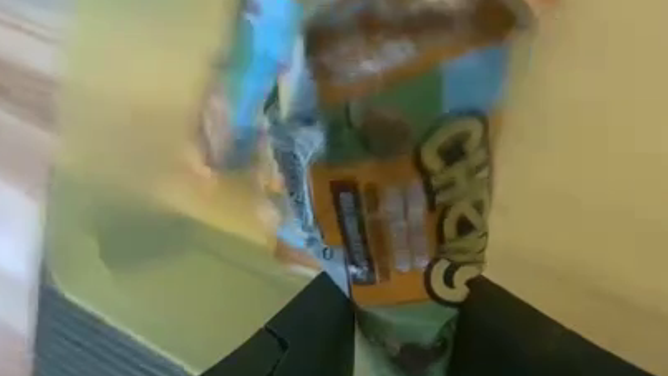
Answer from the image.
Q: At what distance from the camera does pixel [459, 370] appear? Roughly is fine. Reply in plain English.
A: Its depth is about 0.09m.
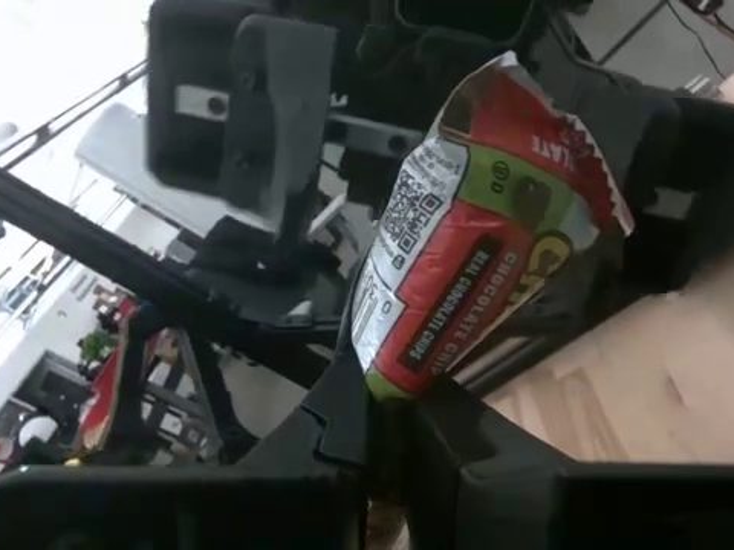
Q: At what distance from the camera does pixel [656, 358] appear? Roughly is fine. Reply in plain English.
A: Its depth is about 0.40m.
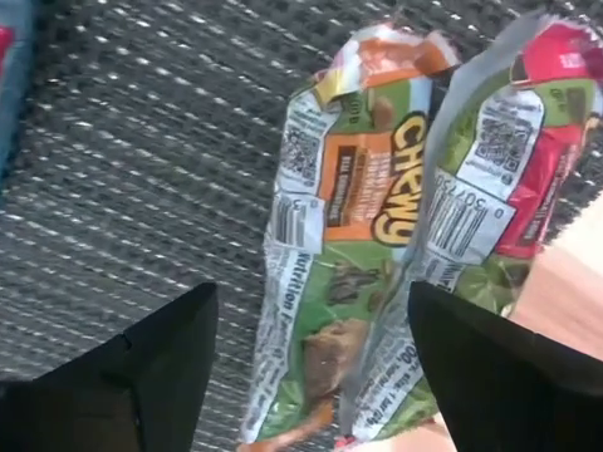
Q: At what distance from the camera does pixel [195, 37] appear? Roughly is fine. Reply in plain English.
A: Its depth is about 0.10m.
